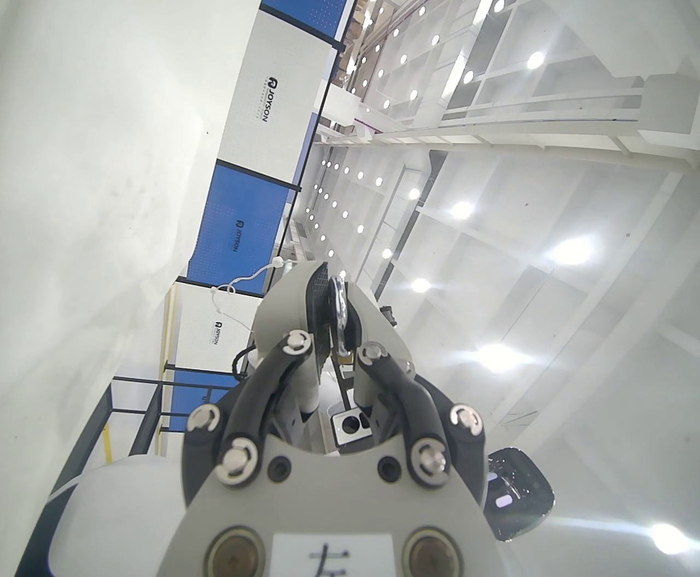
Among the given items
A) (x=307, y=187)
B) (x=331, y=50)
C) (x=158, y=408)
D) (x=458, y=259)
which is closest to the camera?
(x=158, y=408)

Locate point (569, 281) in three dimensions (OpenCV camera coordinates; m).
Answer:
(4.986, -0.187, 5.450)

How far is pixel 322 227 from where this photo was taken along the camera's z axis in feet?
45.619

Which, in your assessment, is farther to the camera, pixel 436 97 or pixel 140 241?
pixel 436 97

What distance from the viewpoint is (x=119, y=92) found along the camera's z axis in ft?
0.472

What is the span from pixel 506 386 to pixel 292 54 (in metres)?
7.602

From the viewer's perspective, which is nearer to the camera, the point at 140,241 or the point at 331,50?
the point at 140,241

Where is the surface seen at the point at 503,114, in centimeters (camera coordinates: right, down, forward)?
(431.3, -462.6, 656.3)

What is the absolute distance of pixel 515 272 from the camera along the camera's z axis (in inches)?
256.79

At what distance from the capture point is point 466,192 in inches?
317.63

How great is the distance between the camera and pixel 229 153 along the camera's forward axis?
108.85 inches

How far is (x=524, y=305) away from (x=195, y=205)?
749.0cm

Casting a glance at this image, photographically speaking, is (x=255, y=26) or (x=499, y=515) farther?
(x=255, y=26)

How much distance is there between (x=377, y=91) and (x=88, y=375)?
50.261ft

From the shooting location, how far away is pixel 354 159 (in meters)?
13.092

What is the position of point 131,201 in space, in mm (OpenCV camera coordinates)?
(-173, -74, 208)

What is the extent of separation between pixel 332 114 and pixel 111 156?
1269.4cm

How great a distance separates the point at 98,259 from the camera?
0.183 meters

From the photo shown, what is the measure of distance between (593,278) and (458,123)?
599.4 centimetres

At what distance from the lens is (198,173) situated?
1.336 feet

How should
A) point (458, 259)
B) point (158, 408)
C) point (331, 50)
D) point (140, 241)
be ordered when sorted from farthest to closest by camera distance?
point (458, 259), point (331, 50), point (158, 408), point (140, 241)

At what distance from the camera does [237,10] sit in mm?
314

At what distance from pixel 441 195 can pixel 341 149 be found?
701.1 centimetres
